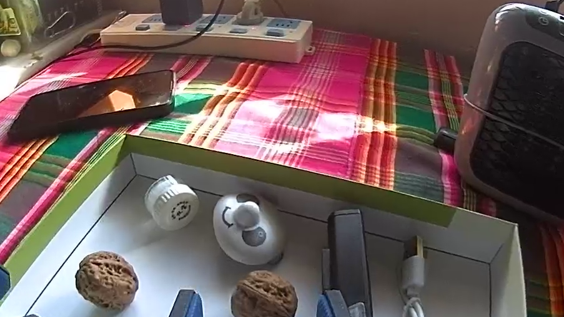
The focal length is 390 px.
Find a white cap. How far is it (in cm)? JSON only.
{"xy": [170, 201], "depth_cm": 20.3}
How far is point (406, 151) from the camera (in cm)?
26.8
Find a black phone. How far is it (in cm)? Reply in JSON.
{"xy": [138, 97], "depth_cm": 31.5}
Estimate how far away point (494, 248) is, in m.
0.184
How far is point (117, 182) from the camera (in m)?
0.237
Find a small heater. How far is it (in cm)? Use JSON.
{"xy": [555, 97], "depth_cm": 16.3}
